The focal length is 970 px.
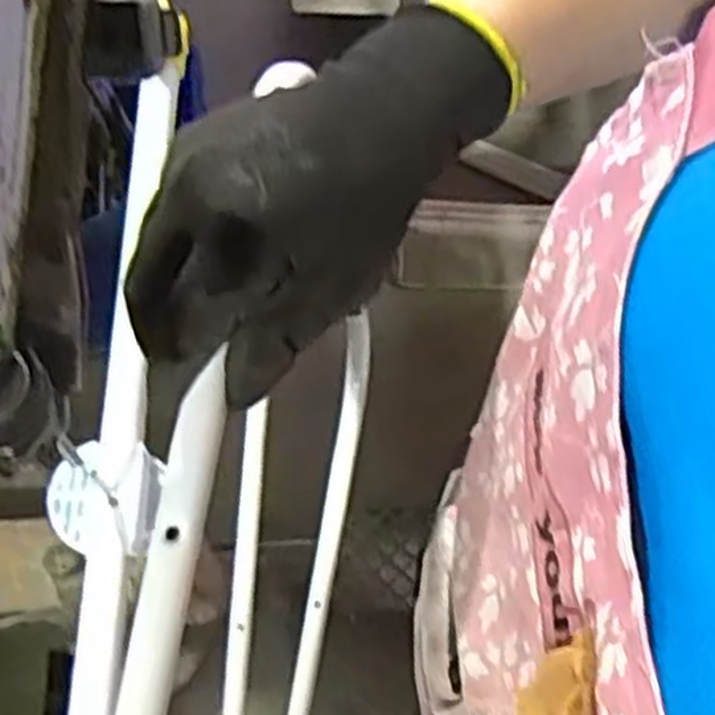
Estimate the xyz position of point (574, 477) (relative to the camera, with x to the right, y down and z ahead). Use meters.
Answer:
(0.059, 0.033, 0.258)

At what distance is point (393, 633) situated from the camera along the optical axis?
1.30 m

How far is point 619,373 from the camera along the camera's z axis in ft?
0.73

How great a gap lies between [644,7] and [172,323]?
0.703 ft

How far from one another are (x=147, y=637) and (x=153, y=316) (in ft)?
0.35

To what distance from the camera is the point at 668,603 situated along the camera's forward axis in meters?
0.20

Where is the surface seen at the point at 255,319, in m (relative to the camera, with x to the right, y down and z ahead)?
(-0.033, -0.012, 0.332)

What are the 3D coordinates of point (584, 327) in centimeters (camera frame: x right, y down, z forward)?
(5.8, -0.7, 24.3)

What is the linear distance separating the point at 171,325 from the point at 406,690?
3.591 ft

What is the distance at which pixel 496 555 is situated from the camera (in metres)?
0.36

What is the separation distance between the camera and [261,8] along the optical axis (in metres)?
0.87

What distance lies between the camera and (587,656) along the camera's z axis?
0.24m

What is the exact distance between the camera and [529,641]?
32.0 centimetres

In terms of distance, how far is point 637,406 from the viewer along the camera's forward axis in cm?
21.7

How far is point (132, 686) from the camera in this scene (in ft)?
1.06

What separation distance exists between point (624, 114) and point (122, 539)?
0.810 ft

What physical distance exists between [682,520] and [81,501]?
25.7cm

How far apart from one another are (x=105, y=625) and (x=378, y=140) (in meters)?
0.21
